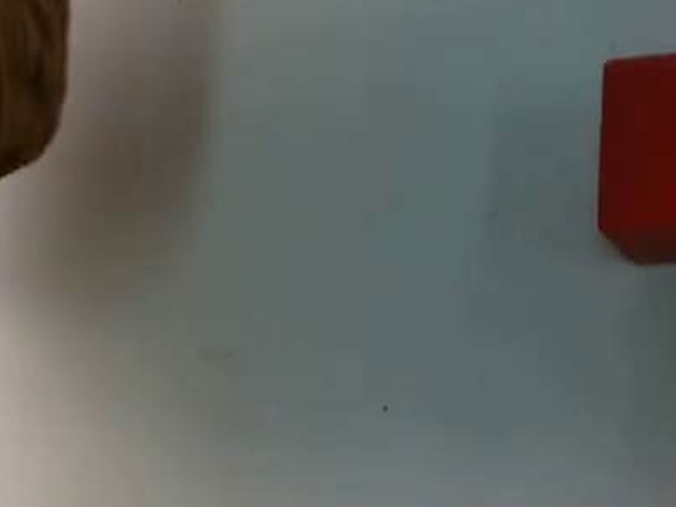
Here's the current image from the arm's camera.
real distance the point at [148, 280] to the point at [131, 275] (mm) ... 9
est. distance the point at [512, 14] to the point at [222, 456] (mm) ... 188
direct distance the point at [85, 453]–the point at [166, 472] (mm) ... 38
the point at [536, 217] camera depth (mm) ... 341
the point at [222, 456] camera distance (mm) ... 371
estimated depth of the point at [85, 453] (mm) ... 399
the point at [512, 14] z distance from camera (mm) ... 365
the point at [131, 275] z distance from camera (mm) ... 410
